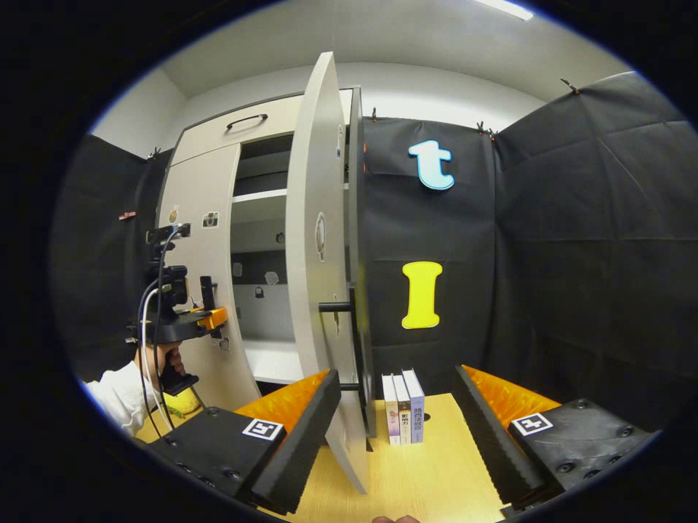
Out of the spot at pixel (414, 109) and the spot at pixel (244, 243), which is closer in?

spot at pixel (244, 243)

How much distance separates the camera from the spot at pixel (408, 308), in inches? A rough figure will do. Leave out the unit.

34

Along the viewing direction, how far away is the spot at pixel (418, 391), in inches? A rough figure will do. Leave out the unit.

10

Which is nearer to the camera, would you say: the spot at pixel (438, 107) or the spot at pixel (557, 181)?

spot at pixel (557, 181)

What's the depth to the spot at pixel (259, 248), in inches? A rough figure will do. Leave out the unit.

27

